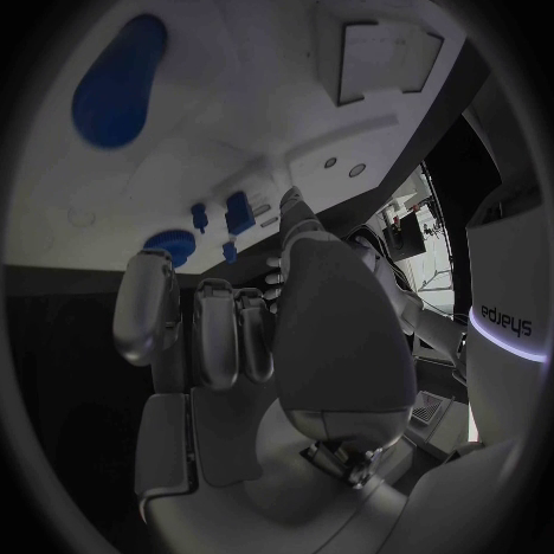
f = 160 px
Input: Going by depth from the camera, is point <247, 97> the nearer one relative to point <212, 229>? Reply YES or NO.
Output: YES.
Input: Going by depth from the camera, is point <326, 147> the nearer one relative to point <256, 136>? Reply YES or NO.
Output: NO.
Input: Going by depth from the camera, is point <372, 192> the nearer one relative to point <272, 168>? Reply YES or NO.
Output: NO.
